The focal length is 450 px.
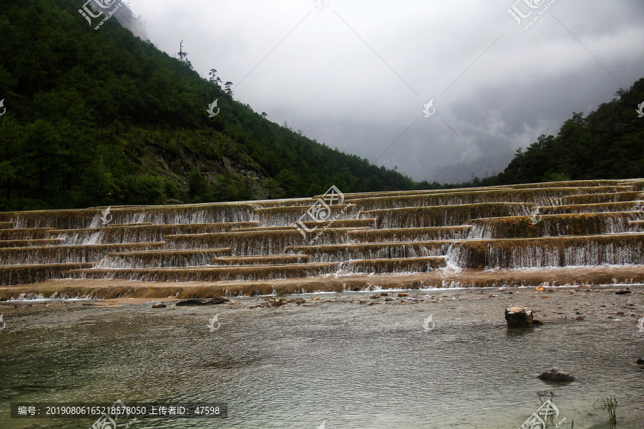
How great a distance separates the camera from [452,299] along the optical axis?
17.8 metres

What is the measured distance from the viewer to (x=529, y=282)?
2045 cm

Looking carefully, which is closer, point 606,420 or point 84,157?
point 606,420

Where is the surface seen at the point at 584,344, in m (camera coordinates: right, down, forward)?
(5.85, 2.90, 10.11)

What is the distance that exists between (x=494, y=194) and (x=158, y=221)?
90.0 ft

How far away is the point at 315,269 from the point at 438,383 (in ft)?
54.0

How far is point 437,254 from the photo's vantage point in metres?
25.3

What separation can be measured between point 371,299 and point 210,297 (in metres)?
7.83

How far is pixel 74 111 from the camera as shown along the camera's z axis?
219 ft

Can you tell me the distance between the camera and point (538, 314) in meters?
13.7

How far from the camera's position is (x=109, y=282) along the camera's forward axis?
26000 millimetres

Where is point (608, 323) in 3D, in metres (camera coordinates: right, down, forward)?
(7.53, 2.87, 11.95)

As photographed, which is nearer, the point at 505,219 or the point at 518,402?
the point at 518,402

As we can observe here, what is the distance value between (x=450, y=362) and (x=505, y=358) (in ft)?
3.82

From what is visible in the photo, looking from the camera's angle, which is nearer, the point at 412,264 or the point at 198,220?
the point at 412,264

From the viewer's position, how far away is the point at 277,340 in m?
12.2

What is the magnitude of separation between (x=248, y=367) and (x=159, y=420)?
9.57 feet

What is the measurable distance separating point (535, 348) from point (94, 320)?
1458cm

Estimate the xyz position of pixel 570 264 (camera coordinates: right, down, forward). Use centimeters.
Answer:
(1209, 242, 2211)

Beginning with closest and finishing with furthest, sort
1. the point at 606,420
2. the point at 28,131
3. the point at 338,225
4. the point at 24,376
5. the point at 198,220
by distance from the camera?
the point at 606,420
the point at 24,376
the point at 338,225
the point at 198,220
the point at 28,131

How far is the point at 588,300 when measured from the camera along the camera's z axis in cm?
1562

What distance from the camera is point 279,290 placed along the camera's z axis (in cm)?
2194

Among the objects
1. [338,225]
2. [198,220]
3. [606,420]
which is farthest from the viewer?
[198,220]
